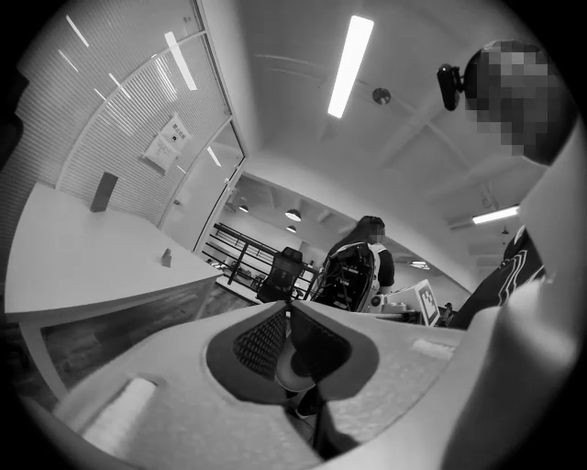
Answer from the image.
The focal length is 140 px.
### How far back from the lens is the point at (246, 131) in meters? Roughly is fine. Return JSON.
{"value_m": 1.9}

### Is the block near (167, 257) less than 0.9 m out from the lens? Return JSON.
{"value": true}

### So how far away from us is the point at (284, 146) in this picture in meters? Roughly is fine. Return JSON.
{"value_m": 2.7}

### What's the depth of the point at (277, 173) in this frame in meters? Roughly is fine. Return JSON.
{"value_m": 2.6}

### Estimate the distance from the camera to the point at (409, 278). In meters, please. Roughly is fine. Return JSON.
{"value_m": 4.5}

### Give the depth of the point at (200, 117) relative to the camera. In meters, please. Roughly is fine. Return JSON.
{"value_m": 1.1}

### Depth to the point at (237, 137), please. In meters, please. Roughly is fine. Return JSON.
{"value_m": 1.9}

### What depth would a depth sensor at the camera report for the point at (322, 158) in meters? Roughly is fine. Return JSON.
{"value_m": 2.7}

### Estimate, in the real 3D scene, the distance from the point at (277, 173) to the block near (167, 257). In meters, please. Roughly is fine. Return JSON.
{"value_m": 2.4}

